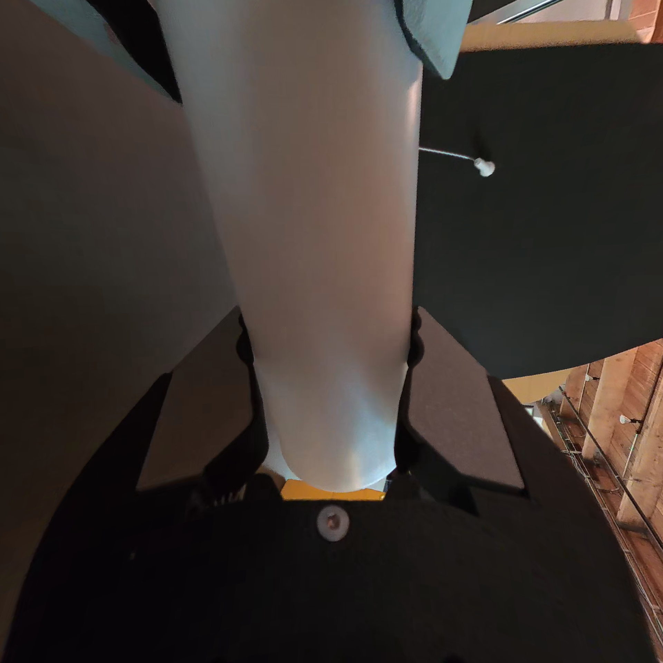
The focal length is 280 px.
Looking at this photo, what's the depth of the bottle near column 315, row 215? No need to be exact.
Around 73 mm.
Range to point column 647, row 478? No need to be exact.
The depth is 3580 mm.
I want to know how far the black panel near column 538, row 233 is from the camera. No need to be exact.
Approximately 257 mm.
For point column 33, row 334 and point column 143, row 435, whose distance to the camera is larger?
That would be point column 33, row 334.
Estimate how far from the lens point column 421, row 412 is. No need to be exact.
76 mm from the camera.
